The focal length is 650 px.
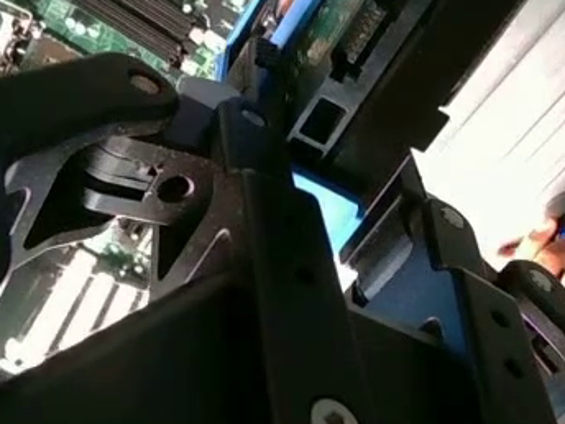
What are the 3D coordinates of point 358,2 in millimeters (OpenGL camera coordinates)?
(14, 39, -119)

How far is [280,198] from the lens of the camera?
97mm

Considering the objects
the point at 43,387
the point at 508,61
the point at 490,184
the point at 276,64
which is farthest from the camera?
the point at 490,184

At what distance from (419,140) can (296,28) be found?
4.1 centimetres

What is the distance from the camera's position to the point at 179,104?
4.41 inches

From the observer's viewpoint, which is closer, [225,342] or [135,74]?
[225,342]

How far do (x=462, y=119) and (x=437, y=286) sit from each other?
362 millimetres

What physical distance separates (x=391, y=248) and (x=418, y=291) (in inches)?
0.63

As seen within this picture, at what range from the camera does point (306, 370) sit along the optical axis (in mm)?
73

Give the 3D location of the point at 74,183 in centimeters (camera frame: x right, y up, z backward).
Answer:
(-3.4, 0.5, -10.6)

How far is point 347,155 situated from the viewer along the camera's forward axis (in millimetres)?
129

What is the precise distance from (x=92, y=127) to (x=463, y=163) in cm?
40.3

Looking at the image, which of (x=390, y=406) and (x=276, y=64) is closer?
(x=390, y=406)

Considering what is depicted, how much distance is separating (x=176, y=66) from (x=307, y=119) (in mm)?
314

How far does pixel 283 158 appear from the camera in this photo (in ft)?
0.365

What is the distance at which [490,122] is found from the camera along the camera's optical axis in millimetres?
447

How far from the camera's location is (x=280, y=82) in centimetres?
14.2

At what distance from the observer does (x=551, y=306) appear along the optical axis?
117 mm

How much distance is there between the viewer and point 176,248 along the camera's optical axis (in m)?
0.114

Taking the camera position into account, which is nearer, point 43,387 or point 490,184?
point 43,387

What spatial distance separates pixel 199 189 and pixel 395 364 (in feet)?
0.151

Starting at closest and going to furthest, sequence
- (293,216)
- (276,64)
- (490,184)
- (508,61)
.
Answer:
(293,216) → (276,64) → (508,61) → (490,184)

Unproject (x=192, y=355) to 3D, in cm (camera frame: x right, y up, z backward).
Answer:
(-1.0, -1.6, -7.6)
